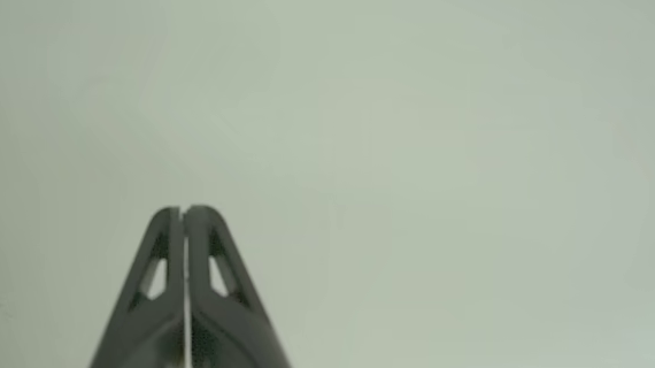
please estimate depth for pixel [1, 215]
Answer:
Somewhere near 67.7 cm.
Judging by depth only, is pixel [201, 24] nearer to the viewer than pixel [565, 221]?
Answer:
yes
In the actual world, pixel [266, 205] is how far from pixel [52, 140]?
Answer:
Roughly 29.1 cm.
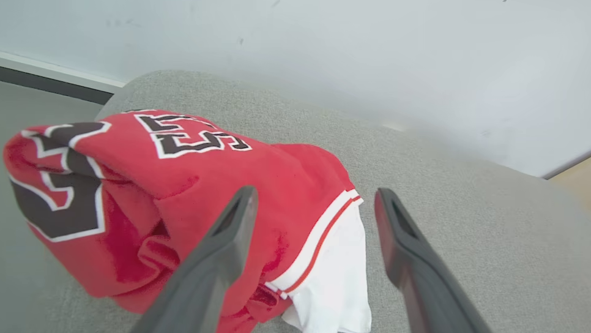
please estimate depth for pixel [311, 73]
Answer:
Somewhere near 58.5 cm.
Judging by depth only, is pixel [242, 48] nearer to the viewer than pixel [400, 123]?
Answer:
yes
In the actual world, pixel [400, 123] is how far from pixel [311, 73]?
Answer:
Roughly 25.3 cm.
